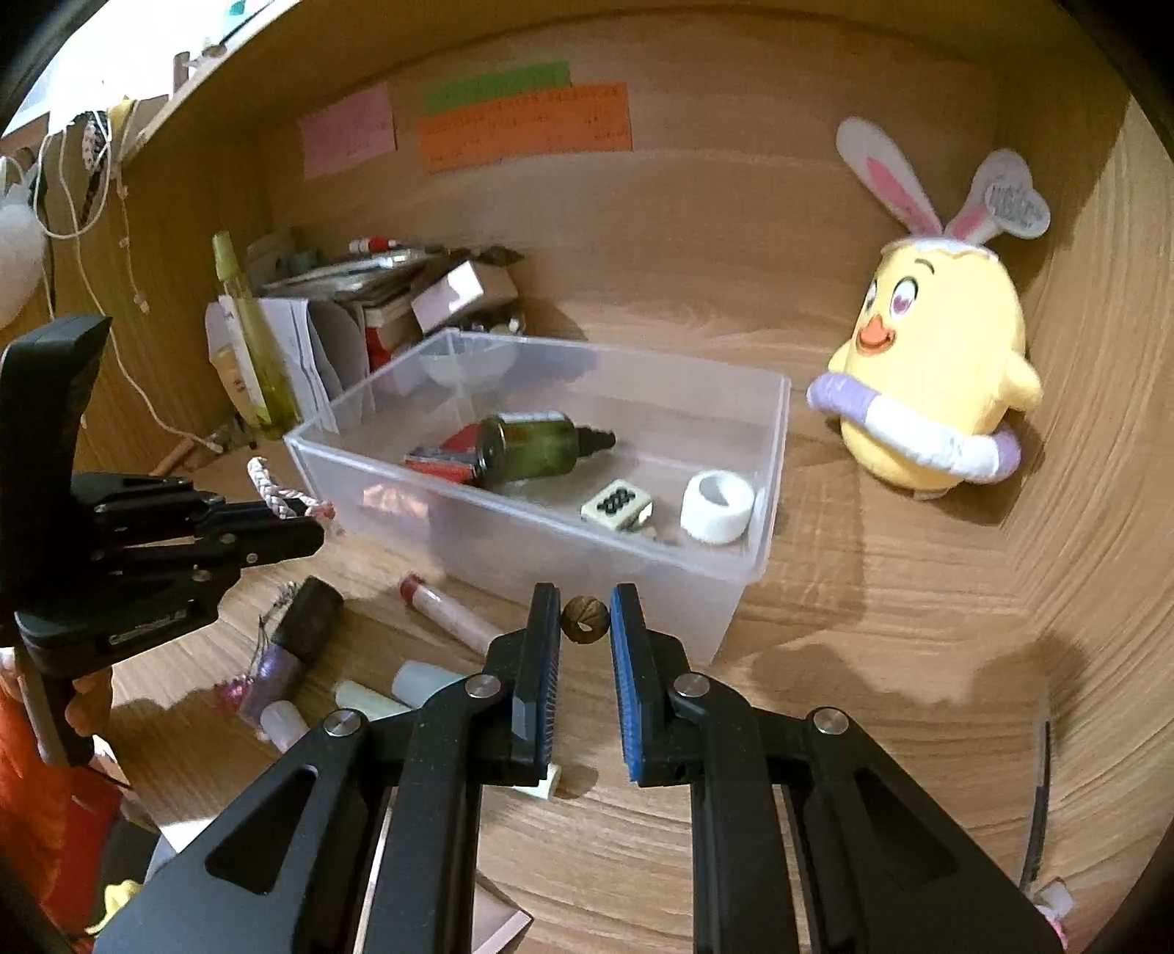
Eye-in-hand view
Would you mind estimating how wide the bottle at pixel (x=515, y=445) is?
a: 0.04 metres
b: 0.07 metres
a
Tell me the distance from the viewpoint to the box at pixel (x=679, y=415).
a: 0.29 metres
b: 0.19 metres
a
